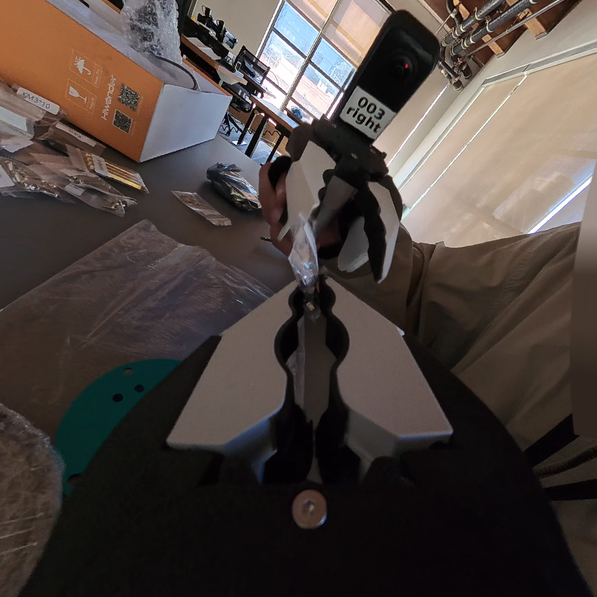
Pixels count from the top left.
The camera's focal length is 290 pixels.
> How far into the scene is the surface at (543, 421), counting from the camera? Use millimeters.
Approx. 246 millimeters
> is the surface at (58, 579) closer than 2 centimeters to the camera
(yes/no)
No
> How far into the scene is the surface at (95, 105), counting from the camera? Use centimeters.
Approx. 30.9 centimeters
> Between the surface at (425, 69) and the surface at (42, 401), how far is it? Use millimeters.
Approx. 297 millimeters
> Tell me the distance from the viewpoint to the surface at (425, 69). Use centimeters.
Approx. 20.5 centimeters
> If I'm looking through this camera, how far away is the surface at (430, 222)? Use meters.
Approx. 3.682 meters
